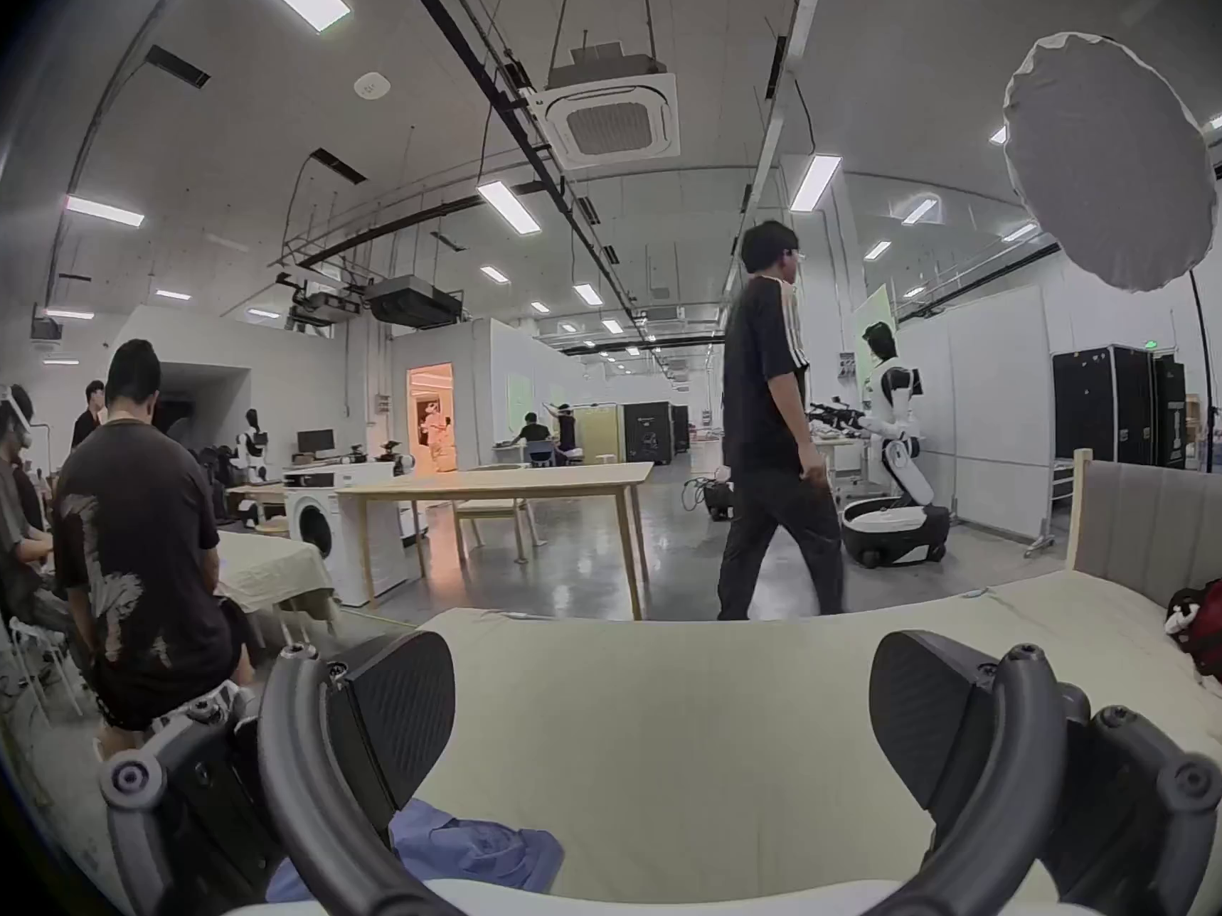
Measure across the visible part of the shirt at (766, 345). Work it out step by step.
Physical size ≈ 68.0 cm
Endpoints: (763, 468), (768, 277)
Size in the image = √((768 − 763)² + (468 − 277)²) = 191 px
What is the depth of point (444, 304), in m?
6.077
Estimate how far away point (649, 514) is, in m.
4.443
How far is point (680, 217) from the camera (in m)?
6.989
